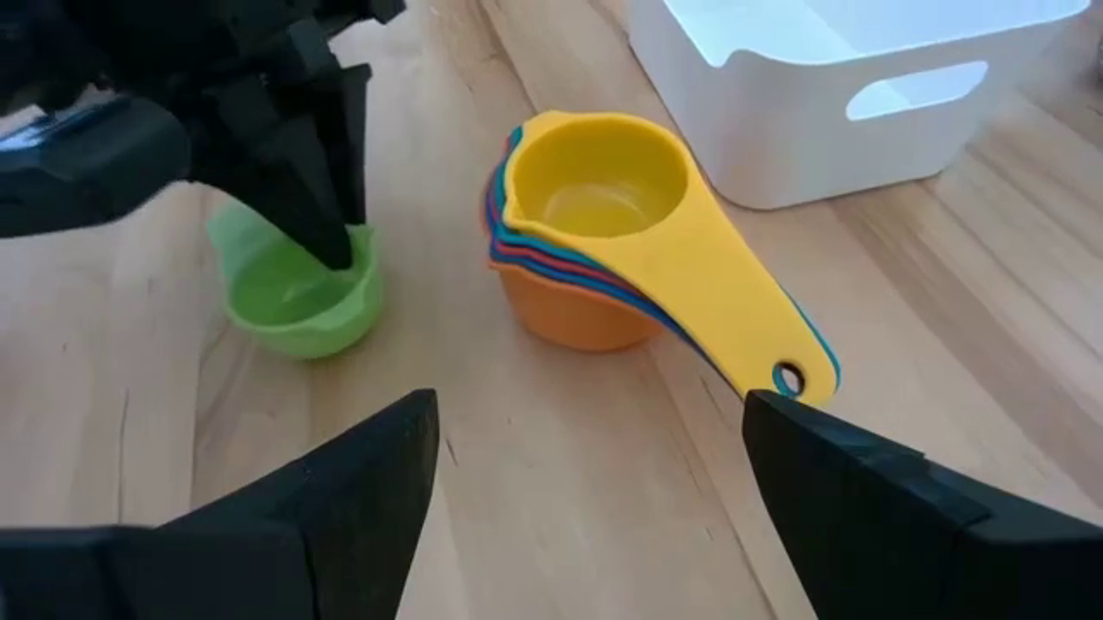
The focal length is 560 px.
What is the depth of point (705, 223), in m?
0.180
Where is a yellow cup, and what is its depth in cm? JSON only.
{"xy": [607, 190], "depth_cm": 21.6}
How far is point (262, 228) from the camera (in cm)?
25.7
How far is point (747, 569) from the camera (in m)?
0.185
